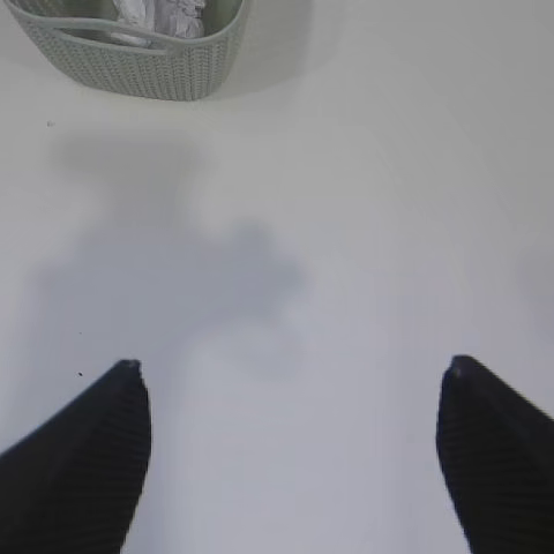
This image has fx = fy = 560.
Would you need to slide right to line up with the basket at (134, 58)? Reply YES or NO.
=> NO
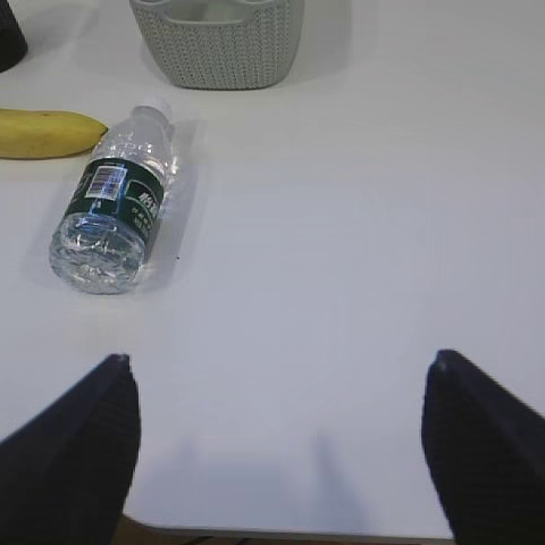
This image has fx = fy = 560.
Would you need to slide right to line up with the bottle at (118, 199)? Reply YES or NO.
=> NO
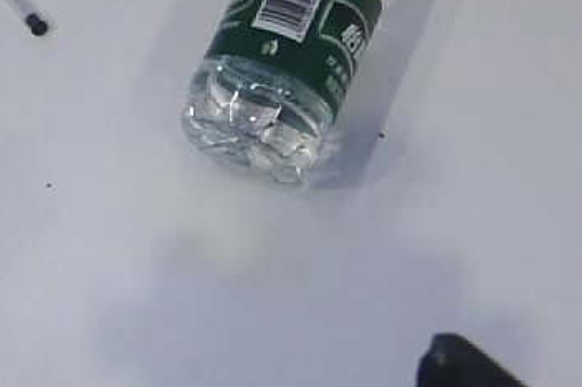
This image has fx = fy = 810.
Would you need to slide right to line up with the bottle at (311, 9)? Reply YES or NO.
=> YES
